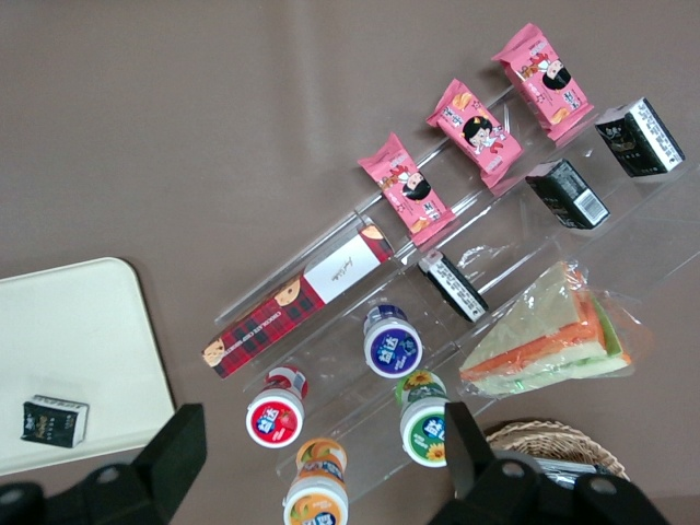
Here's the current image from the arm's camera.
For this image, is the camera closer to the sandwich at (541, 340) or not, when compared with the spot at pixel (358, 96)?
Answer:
yes
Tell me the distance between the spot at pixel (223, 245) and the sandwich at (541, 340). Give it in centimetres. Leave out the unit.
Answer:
39.7
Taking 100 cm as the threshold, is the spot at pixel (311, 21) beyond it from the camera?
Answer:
no
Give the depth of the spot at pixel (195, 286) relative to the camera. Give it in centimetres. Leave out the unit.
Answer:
56.1
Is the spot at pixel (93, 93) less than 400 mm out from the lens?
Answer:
no
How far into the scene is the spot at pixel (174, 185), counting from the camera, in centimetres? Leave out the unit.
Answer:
54.3
